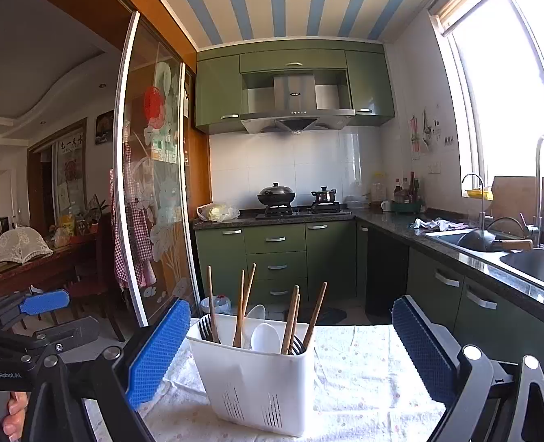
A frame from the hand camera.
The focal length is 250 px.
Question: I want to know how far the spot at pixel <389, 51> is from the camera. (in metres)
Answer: 1.740 metres

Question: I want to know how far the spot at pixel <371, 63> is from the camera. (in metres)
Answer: 1.825 metres

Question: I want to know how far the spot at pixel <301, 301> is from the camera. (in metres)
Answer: 1.988 metres

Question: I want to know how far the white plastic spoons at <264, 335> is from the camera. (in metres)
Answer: 0.273 metres

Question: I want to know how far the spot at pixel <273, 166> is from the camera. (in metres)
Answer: 2.394 metres

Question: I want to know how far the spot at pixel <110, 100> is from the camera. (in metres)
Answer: 2.403 metres

